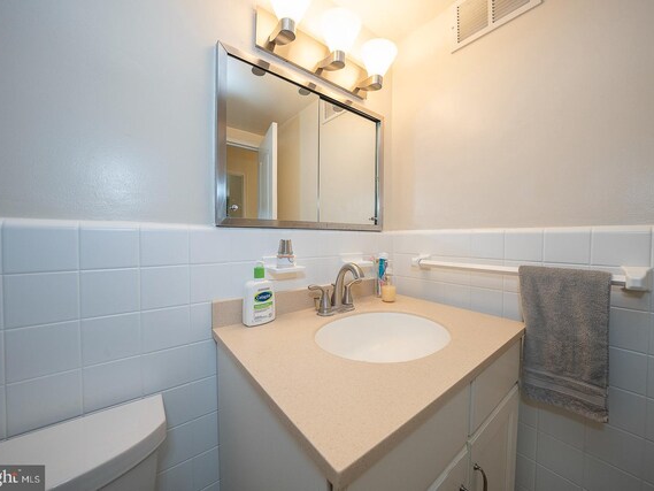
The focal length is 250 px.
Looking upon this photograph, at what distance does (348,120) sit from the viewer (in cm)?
116

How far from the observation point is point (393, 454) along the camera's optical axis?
0.39m

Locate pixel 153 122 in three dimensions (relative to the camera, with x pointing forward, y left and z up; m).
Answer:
(0.70, 0.48, 0.34)

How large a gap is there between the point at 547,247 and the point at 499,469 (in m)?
0.70

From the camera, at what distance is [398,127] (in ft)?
4.17

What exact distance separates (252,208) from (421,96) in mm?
959

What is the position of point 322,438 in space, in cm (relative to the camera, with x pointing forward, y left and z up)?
(35, 1, -27)

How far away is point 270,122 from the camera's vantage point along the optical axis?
910mm

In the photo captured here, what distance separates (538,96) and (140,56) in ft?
4.05

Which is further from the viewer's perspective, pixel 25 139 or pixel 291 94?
pixel 291 94

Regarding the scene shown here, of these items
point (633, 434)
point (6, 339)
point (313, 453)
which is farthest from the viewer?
point (633, 434)

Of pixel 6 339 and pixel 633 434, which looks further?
pixel 633 434

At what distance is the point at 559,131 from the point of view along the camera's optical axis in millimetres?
783

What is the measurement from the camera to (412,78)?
1.20 meters

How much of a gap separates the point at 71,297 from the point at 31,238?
0.50 feet

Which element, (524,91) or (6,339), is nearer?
(6,339)

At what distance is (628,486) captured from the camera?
0.68 m

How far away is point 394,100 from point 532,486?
5.57 feet

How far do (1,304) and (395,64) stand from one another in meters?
1.67

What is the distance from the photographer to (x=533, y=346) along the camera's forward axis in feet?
2.56

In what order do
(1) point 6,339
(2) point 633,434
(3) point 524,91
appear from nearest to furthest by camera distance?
(1) point 6,339 < (2) point 633,434 < (3) point 524,91

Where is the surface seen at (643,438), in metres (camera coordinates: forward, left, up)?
(0.66, -0.87, -0.53)

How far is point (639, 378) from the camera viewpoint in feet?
2.18
